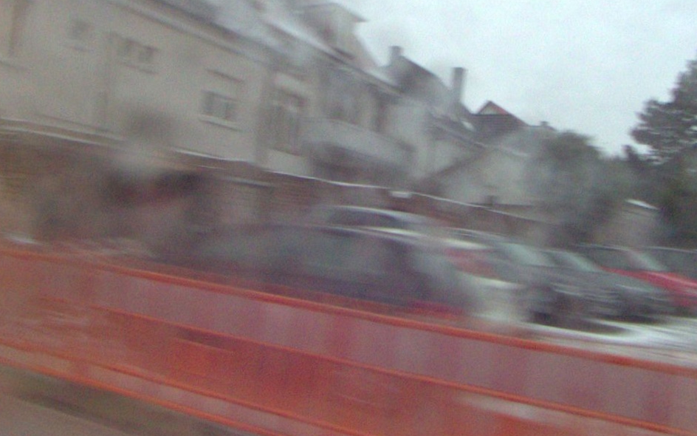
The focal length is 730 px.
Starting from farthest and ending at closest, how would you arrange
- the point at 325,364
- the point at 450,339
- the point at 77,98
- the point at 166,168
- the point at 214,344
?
the point at 77,98 > the point at 166,168 > the point at 214,344 > the point at 325,364 > the point at 450,339

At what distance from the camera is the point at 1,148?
855 centimetres

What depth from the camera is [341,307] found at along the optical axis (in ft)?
15.2

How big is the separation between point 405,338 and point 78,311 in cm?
266

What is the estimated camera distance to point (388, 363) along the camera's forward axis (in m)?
4.34

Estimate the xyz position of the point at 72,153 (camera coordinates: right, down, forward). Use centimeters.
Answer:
(-394, -88, 1046)

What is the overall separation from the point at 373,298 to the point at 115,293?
81.0 inches

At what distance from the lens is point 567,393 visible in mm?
3851

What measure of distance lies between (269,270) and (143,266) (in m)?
1.06

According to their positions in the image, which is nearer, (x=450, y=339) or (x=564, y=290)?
(x=450, y=339)

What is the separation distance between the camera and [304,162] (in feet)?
88.3

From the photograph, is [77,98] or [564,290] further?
[77,98]

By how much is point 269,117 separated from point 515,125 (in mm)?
30341

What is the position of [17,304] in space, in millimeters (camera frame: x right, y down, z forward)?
(-2559, 646, 5592)

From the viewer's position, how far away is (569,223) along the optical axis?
2374cm

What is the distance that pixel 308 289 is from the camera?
470 centimetres

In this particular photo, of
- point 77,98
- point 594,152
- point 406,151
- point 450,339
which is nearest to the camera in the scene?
point 450,339

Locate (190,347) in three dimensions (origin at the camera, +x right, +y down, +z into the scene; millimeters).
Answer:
(-1100, 869, 5025)

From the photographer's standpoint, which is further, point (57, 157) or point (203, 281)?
point (57, 157)

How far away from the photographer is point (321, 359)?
4632 millimetres

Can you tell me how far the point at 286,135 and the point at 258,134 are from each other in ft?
16.2

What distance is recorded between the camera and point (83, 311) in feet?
18.0

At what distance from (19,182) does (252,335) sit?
16.7 ft
